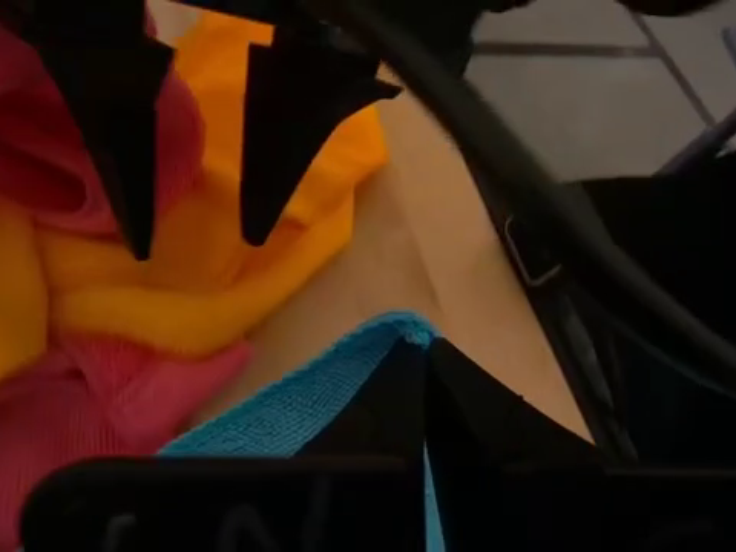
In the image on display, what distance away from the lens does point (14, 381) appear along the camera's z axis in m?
0.176

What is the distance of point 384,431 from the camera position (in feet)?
0.211

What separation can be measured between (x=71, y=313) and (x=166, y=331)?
0.108ft

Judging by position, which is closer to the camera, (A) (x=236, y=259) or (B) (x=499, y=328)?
(A) (x=236, y=259)

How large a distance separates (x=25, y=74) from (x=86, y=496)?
15.4 centimetres

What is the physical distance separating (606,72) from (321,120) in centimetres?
216.1

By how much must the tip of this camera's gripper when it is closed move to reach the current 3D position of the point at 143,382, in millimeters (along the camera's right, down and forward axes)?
(-98, 20, 78)

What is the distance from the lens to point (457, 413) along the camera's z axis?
0.235 ft

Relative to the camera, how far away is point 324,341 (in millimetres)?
252

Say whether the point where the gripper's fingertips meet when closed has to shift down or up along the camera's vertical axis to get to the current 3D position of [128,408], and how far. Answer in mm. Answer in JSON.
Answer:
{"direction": "down", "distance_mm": 28}

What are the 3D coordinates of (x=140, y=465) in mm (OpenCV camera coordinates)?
(-16, 13, 35)

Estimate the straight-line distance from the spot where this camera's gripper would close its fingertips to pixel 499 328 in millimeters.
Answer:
185

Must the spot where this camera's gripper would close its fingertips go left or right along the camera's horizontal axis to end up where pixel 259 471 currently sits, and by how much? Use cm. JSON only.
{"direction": "left", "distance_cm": 2.1}

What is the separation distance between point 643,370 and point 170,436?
9.81 inches

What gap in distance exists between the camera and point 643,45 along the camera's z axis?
2.116 m

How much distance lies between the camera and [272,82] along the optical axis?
17.5cm

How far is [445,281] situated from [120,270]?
0.169m

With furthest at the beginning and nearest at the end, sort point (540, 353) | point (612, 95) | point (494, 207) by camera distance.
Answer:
point (612, 95) > point (494, 207) > point (540, 353)

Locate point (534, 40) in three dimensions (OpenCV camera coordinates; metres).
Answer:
(0.650, -0.918, 1.914)

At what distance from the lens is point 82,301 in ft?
0.600

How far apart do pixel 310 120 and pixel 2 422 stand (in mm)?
154

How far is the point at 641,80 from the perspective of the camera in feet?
6.521

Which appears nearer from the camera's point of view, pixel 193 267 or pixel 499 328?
pixel 193 267

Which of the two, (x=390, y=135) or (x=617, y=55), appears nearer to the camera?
(x=390, y=135)

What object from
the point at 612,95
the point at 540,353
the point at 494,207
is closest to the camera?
the point at 540,353

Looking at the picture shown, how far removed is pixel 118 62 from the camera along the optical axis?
0.121m

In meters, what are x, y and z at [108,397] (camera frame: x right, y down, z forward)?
(-0.096, 0.045, 0.185)
